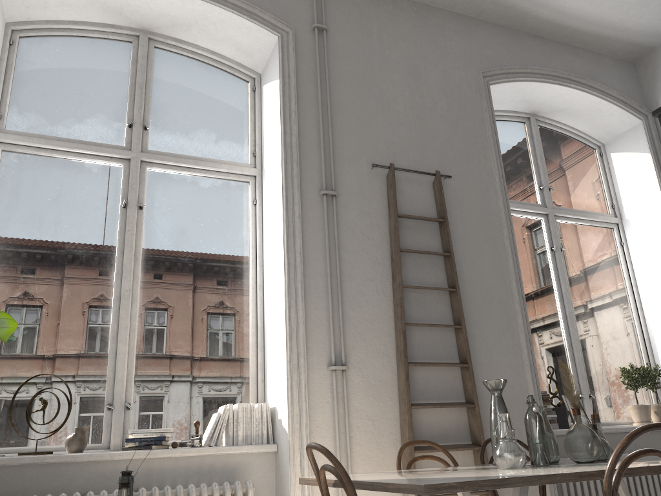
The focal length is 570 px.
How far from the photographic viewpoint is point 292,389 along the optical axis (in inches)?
131

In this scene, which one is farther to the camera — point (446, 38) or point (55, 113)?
point (446, 38)

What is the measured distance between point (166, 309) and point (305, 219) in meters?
1.08

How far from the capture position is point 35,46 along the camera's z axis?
3.95 metres

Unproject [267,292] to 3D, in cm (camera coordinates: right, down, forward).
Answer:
(-43, 27, 387)

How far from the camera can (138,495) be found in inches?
117

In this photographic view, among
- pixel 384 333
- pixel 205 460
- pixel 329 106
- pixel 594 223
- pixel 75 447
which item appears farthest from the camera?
pixel 594 223

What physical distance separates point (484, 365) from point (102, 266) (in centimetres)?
261

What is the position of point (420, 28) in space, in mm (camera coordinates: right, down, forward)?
(746, -1863, 4745)

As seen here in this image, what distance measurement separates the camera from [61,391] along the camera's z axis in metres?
3.11

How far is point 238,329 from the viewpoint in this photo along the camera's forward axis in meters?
3.86

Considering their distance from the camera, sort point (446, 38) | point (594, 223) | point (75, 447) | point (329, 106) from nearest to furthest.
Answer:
point (75, 447)
point (329, 106)
point (446, 38)
point (594, 223)

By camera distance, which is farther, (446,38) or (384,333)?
(446,38)

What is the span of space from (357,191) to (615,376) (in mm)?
2942

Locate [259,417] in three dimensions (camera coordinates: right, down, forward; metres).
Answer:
(-0.44, 1.00, 3.50)

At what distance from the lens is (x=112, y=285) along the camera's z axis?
3.64 meters

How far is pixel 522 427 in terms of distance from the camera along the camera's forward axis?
3860 mm

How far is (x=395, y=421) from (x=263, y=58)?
111 inches

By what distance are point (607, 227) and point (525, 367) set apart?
91.8 inches

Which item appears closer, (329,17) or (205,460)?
(205,460)

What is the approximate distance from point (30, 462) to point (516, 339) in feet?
10.2

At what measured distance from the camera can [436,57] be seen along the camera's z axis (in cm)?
470

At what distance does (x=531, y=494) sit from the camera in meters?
3.72
